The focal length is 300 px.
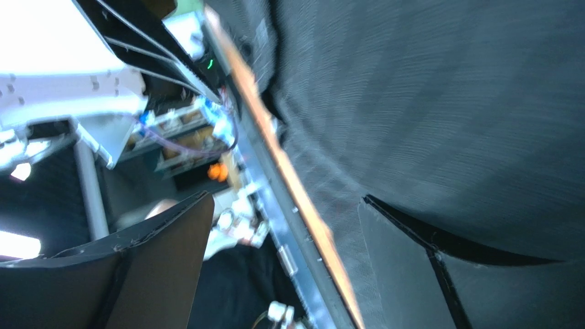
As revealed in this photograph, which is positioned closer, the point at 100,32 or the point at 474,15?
the point at 474,15

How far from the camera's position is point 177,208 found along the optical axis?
0.383 feet

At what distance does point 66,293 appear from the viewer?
0.054 m

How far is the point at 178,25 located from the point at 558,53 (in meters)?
0.627

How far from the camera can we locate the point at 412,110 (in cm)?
10.2

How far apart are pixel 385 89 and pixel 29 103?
46.0 centimetres

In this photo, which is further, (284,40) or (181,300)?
(284,40)

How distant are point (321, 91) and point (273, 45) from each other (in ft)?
0.210

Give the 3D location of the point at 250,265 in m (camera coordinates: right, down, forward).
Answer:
(-0.135, 0.356, 1.029)

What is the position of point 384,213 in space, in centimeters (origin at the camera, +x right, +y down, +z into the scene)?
(3.8, 2.0, 11.6)

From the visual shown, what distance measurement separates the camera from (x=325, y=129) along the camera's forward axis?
179 millimetres

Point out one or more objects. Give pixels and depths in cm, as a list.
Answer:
- shirt (425,103): 9.5 cm

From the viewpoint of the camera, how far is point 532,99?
6.4cm

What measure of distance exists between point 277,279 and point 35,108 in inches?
33.38

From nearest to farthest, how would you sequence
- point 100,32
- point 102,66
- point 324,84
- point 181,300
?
point 181,300, point 324,84, point 100,32, point 102,66

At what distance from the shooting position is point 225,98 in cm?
54.7

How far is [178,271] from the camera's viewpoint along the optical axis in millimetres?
105

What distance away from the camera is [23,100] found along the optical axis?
0.375m
